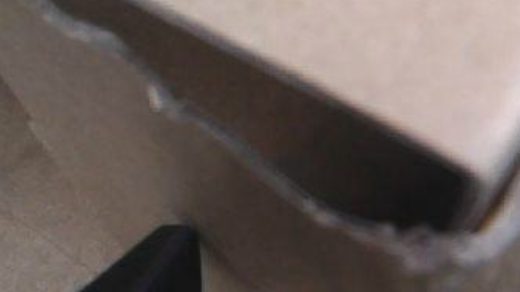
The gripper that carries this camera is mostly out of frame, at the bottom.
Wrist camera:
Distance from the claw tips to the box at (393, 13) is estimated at 59 millimetres.
